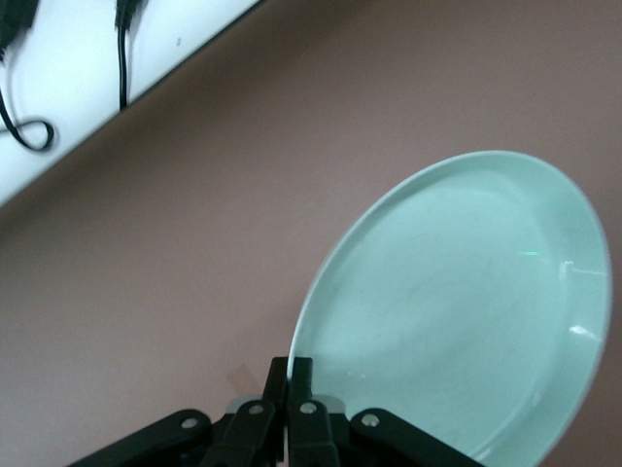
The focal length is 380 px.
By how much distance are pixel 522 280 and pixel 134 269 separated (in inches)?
12.62

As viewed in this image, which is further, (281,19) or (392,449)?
(281,19)

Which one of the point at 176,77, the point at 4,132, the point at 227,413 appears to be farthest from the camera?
the point at 4,132

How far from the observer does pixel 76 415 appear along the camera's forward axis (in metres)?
0.37

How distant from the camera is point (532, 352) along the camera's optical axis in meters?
0.20

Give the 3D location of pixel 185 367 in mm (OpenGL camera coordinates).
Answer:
(-118, -118, -343)

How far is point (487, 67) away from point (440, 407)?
248mm

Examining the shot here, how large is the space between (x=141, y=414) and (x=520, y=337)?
33.4cm

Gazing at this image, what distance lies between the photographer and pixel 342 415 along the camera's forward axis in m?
0.12

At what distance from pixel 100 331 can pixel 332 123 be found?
0.964 feet

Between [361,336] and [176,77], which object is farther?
[176,77]

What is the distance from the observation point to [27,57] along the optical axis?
1.258 feet

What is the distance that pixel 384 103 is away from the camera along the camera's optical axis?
30.4cm

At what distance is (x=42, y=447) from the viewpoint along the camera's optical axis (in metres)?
0.38

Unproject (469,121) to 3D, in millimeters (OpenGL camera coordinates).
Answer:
(121, 90, -290)

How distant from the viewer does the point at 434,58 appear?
0.970 feet

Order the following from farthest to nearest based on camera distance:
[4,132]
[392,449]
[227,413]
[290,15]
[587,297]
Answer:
[4,132]
[290,15]
[587,297]
[227,413]
[392,449]

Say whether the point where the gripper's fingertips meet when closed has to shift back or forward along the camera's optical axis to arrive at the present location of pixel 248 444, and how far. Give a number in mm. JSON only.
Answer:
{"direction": "back", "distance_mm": 69}

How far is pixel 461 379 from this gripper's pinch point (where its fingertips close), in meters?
0.09

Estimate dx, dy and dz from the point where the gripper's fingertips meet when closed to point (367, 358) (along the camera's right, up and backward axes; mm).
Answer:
(34, 9, 0)

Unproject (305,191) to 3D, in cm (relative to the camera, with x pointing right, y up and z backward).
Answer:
(-0.7, 3.9, -31.8)

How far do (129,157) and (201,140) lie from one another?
7.6 centimetres

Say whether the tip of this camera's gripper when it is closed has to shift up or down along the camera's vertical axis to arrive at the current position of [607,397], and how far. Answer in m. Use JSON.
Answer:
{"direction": "down", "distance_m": 0.053}

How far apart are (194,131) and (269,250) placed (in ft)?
0.42

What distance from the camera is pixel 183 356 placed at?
34.3 centimetres

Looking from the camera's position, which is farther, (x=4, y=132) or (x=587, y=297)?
(x=4, y=132)

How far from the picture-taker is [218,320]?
335 mm
